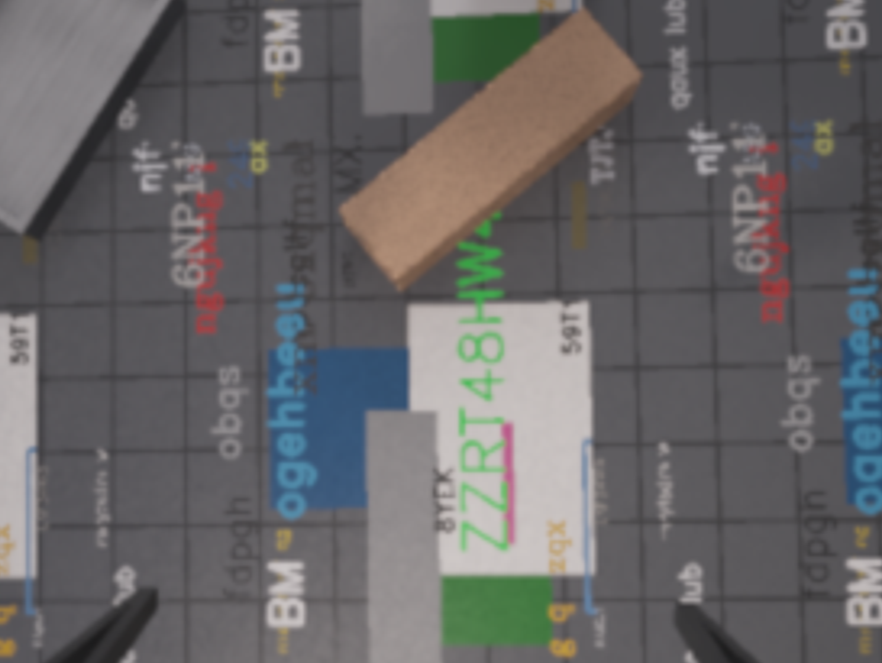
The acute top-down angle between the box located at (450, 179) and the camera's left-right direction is 40°.
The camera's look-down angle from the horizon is 82°.
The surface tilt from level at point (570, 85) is 0°.
